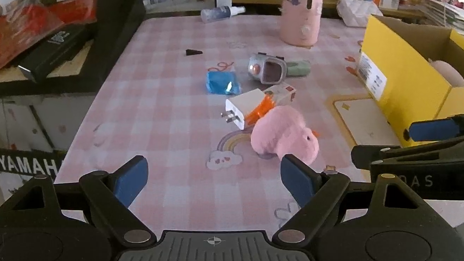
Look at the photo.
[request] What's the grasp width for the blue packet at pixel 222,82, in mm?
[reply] 49 millimetres, roughly.
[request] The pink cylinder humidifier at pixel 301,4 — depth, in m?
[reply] Estimated at 0.471 metres.
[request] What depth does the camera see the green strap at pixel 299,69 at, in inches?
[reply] Looks like 16.6 inches.
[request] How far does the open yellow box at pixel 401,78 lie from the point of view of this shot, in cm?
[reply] The depth is 29.9 centimetres.
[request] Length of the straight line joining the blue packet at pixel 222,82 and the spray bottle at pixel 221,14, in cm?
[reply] Best guess: 30.7 centimetres.
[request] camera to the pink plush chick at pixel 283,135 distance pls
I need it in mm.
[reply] It's roughly 270 millimetres from the lens.
